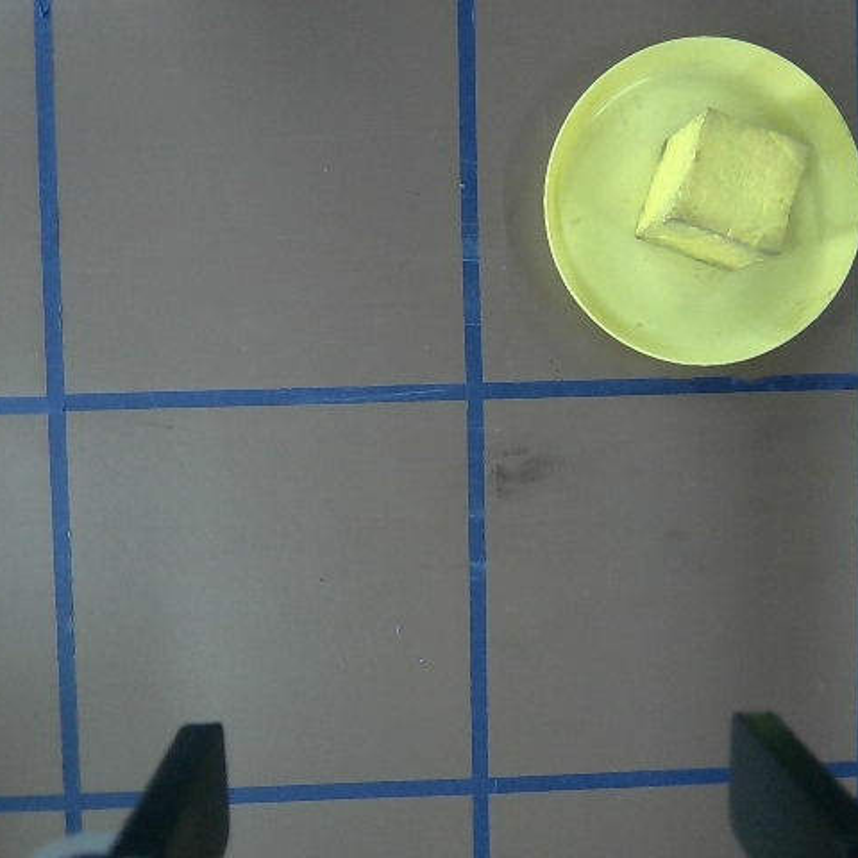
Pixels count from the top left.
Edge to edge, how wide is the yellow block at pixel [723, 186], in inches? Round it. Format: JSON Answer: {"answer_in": 3}
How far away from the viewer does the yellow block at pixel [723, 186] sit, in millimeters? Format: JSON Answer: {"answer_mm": 420}
